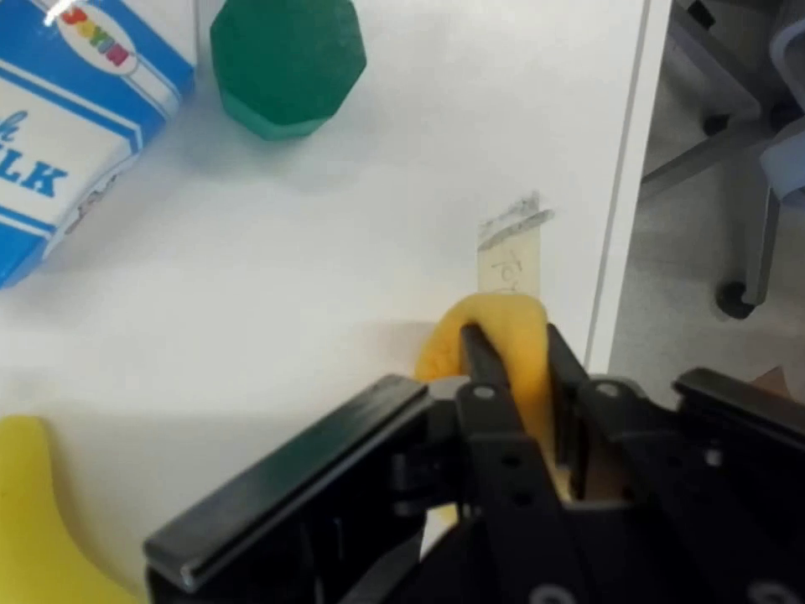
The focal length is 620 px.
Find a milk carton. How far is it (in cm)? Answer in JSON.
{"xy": [13, 142], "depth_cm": 14.3}
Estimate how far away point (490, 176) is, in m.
0.229
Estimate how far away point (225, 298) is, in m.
0.210
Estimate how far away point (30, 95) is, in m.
0.143
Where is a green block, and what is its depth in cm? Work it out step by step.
Position in the image: (287, 63)
Endpoints: (213, 70), (363, 70)
Apparent span = 363 − 213 = 150 px
Actual span ≈ 3.9 cm
Distance = focal length × actual span ÷ apparent span = 620 × 3.9 ÷ 150 = 16.1 cm
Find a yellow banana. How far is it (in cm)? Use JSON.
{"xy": [18, 520], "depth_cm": 17.8}
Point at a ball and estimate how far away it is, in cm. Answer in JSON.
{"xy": [512, 313], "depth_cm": 16.3}
